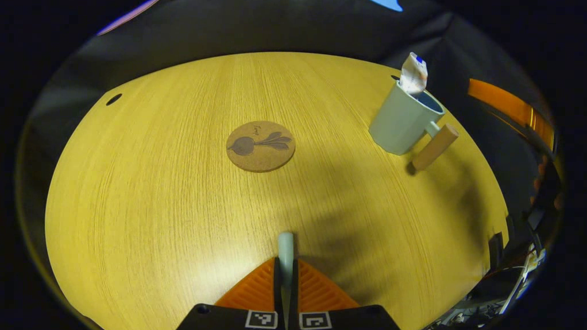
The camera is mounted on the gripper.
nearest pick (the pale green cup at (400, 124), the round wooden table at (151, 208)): round wooden table
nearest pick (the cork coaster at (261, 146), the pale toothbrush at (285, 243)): pale toothbrush
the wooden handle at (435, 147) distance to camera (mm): 159
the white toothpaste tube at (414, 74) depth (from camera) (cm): 14.8
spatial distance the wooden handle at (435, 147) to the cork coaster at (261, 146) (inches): 8.1
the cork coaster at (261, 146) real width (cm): 8.0
